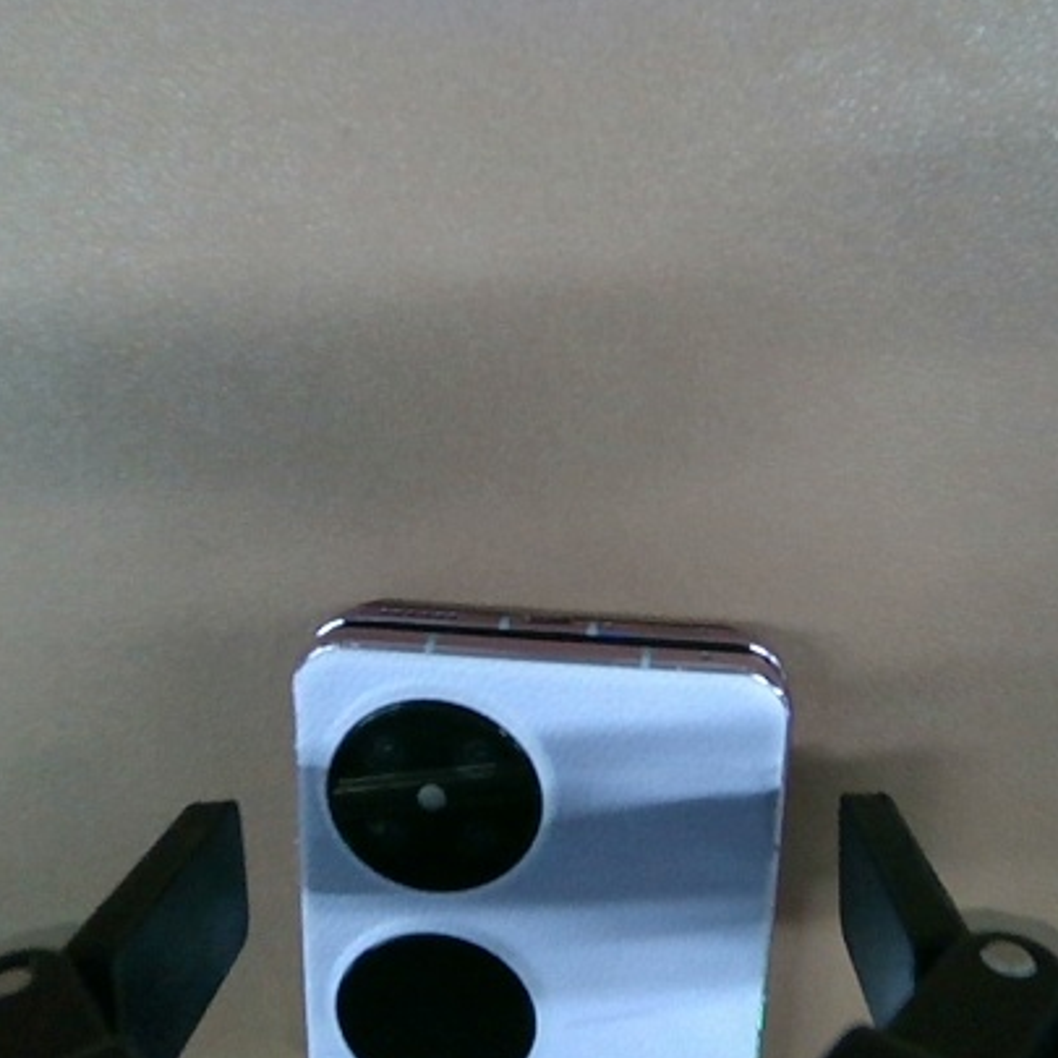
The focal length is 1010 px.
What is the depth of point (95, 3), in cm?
14.2
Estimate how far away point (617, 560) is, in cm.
15.5
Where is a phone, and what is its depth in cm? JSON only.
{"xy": [542, 795], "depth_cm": 14.5}
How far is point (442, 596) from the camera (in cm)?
15.8
